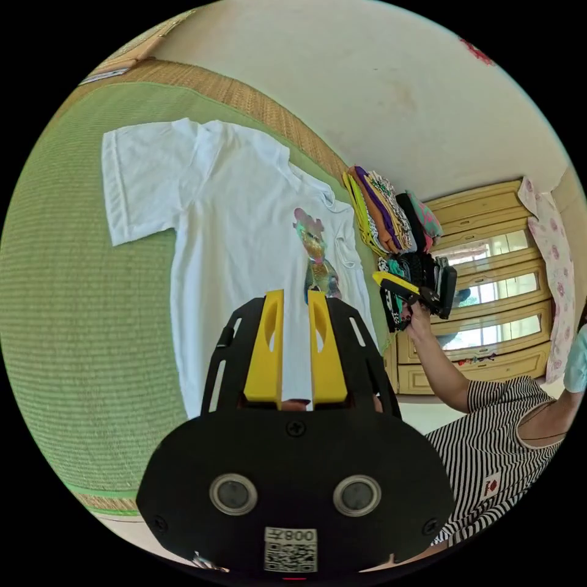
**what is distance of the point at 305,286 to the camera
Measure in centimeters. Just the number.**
34

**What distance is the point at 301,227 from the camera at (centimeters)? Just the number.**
38

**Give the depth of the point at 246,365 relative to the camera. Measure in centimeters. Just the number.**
7

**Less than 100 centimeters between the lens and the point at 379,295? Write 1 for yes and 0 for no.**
1

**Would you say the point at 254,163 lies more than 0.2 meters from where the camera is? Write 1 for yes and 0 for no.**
1

